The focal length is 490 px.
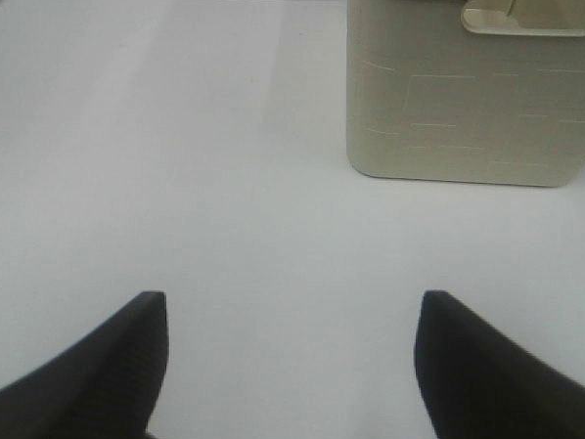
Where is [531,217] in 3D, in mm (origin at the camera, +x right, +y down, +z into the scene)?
(212, -2, 438)

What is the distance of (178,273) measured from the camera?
16.01 inches

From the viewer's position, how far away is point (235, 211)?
1.462 ft

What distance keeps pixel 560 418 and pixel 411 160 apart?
0.384m

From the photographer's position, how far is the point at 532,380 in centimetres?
8.1

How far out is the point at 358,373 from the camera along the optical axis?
358mm

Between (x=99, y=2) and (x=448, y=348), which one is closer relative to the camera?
(x=448, y=348)

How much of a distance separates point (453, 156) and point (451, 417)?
0.355m

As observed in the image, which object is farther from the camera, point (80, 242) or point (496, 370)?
point (80, 242)

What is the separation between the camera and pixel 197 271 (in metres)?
0.409

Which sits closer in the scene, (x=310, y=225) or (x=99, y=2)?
(x=310, y=225)

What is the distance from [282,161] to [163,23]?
11.30 inches

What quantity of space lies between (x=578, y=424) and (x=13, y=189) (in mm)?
495

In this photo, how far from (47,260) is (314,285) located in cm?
22.4

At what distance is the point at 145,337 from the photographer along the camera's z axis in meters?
0.103

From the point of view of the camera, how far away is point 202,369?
0.362 meters

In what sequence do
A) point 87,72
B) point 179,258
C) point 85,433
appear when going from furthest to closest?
point 87,72 > point 179,258 > point 85,433

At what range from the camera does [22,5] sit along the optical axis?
65.3 centimetres

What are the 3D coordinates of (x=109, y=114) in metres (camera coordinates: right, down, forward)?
(-0.196, -0.112, 0.520)

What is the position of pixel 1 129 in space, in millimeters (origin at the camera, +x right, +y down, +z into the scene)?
(-301, -93, 508)

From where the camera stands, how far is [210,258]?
41.7 cm

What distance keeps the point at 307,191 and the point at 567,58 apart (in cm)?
23.0

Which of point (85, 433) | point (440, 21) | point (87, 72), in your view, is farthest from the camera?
point (87, 72)
